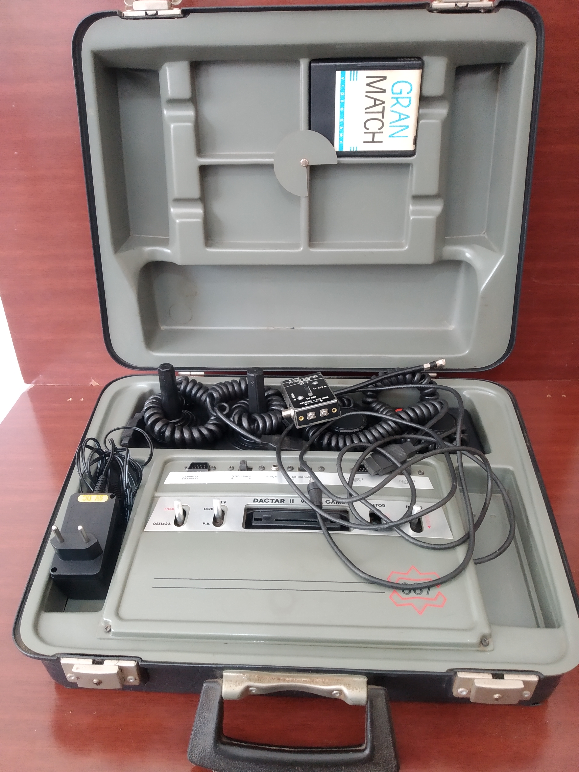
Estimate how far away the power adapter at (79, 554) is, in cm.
46.5
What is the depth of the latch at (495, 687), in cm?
37.6
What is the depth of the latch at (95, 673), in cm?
38.8
